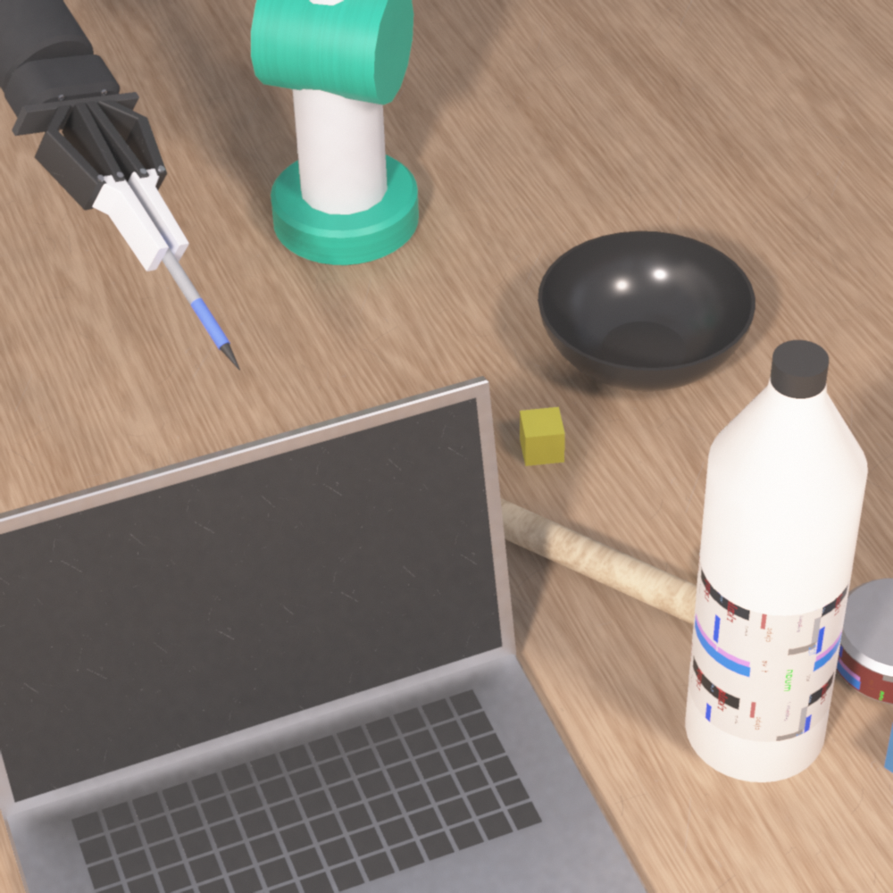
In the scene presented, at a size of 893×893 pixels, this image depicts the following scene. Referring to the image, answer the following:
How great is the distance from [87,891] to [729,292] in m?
0.667

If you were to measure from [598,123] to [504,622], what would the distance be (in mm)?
607

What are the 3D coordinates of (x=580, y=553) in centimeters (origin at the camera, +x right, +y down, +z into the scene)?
(9.0, 7.2, 142.9)

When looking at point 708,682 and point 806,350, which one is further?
point 708,682

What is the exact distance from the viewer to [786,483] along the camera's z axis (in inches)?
45.31

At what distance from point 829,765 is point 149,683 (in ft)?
1.387

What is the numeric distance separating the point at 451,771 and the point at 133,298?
0.535 meters

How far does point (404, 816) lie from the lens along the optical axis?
1290mm

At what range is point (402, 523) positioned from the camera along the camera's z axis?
1297mm

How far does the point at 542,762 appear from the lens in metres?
1.317

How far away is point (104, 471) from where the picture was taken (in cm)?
152.9

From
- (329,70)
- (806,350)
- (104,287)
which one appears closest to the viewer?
(806,350)

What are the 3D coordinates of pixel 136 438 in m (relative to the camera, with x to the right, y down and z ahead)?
(-0.226, -0.006, 1.553)

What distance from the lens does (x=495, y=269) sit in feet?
5.523

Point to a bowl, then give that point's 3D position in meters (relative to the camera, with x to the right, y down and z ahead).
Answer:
[646,309], at (0.153, -0.105, 1.635)

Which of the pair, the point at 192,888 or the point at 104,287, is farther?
the point at 104,287

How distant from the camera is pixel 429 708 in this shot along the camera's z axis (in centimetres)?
134.9

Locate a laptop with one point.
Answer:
[287, 676]

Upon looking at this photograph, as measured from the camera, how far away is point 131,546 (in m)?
1.234
